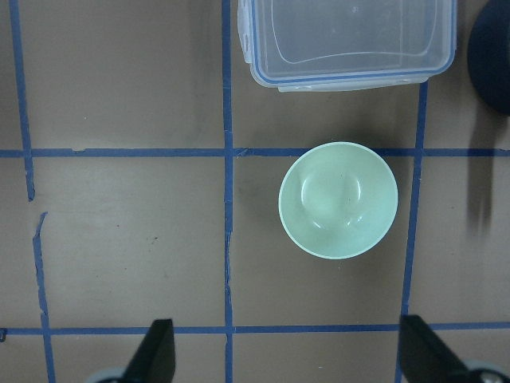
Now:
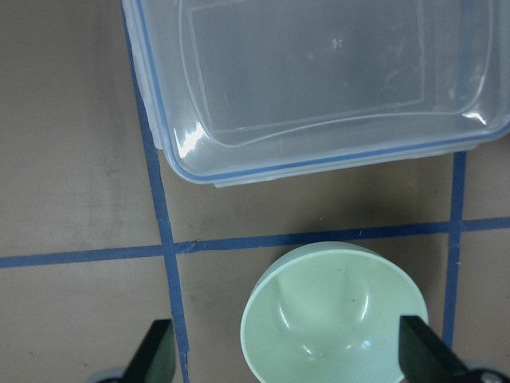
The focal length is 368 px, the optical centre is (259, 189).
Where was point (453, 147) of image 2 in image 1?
[415, 76]
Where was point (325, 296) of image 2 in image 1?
[330, 194]
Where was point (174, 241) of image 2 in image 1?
[233, 146]
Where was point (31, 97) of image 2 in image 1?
[156, 40]
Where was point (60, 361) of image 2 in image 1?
[139, 232]
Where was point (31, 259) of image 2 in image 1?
[134, 151]
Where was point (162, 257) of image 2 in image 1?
[223, 157]
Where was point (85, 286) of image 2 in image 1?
[168, 174]
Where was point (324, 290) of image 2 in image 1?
[330, 189]
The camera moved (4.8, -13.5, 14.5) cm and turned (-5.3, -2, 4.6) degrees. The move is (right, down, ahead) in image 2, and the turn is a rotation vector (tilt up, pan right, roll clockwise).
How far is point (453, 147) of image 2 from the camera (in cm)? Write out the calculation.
Match in image 1: (415, 76)
Lens distortion: small
Corrected for the turn = (415, 76) rotated by (5.3, 2, -4.6) degrees = (425, 22)
Shift in y = 22 − 147 = -125 px
Pixels from centre = 22 − 189 = -167 px
Depth = (focal length × move down − pixels from centre × move ahead) / shift = (368 × (-13.5) − (-167) × 14.5) / (-125) = (-4968 − (-2421.5)) / (-125) = -2546.5 / (-125) = 20.4 cm
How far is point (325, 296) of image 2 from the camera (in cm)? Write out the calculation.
Match in image 1: (330, 194)
Lens distortion: small
Corrected for the turn = (330, 194) rotated by (5.3, 2, -4.6) degrees = (343, 154)
Shift in y = 154 − 296 = -142 px
Pixels from centre = 154 − 189 = -35 px
Depth = (focal length × move down − pixels from centre × move ahead) / shift = (368 × (-13.5) − (-35) × 14.5) / (-142) = (-4968 − (-507.5)) / (-142) = -4460.5 / (-142) = 31.4 cm
